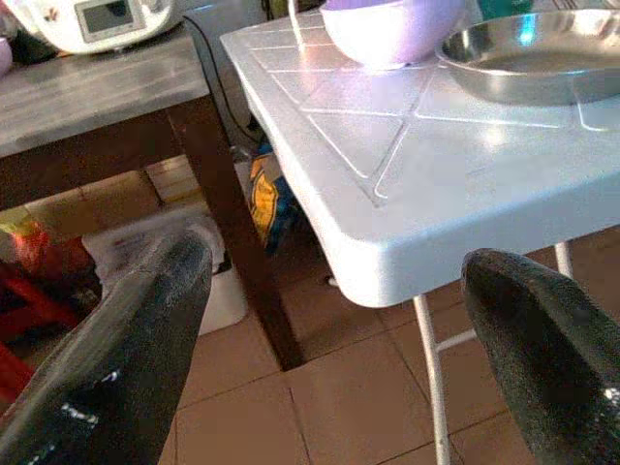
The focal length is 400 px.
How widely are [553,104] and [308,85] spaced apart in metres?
0.23

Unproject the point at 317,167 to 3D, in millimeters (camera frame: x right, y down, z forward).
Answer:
(3, -45, 271)

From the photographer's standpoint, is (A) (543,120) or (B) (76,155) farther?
(B) (76,155)

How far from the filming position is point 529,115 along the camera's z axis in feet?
0.89

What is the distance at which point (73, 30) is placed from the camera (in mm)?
833

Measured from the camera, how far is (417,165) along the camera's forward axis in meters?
0.25

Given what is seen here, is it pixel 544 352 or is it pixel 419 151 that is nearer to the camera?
pixel 544 352

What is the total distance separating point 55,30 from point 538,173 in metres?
1.00

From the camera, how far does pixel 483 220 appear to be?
202mm

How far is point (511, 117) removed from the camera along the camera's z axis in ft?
0.90

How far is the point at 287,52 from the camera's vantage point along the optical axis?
20.87 inches

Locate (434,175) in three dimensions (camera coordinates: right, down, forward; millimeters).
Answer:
(73, -34, 238)

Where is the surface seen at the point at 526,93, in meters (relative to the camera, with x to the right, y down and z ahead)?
(0.142, -0.092, 0.262)

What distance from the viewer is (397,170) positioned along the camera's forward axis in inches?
9.86

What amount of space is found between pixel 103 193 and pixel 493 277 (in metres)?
1.02

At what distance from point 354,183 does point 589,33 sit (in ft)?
0.82

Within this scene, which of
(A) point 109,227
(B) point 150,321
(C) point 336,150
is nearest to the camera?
(B) point 150,321

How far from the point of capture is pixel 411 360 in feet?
2.89

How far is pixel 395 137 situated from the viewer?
0.28 metres

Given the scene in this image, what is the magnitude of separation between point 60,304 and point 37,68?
0.59 metres

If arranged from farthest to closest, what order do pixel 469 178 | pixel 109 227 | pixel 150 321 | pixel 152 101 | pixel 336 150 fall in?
pixel 109 227
pixel 152 101
pixel 336 150
pixel 469 178
pixel 150 321

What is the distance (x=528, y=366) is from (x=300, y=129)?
0.918 feet
